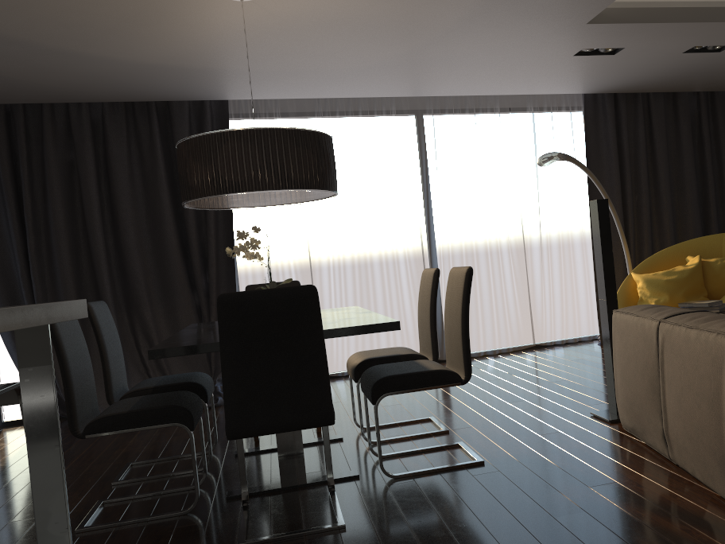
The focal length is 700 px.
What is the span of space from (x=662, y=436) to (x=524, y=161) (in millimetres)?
4507

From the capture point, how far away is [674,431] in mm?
2789

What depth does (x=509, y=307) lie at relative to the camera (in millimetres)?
7008

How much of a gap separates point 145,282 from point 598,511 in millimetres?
4489

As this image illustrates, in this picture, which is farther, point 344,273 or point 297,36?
point 344,273

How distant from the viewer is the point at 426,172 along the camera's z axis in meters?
6.86

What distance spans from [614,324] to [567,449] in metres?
0.70

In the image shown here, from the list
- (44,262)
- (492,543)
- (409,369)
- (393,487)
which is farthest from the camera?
(44,262)

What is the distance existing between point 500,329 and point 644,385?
153 inches

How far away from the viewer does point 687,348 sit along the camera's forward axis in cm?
262

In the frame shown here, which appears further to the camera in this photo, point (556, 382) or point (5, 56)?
point (556, 382)

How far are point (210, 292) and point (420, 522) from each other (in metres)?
3.86

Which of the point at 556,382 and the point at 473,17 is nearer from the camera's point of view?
the point at 473,17

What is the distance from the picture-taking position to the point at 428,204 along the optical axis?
686 cm

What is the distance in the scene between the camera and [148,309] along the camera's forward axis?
19.8ft

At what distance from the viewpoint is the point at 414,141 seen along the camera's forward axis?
22.3 feet

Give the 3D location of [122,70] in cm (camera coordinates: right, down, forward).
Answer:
(-162, -137, 498)

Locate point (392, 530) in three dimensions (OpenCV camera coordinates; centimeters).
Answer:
(11, 99, 268)

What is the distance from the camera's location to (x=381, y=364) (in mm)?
3702

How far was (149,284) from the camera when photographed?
241 inches

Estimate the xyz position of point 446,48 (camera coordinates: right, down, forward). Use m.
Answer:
(0.60, -1.59, 4.92)

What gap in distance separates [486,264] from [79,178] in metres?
3.69

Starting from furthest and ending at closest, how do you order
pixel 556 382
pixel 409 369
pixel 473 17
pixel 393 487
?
pixel 556 382, pixel 473 17, pixel 409 369, pixel 393 487
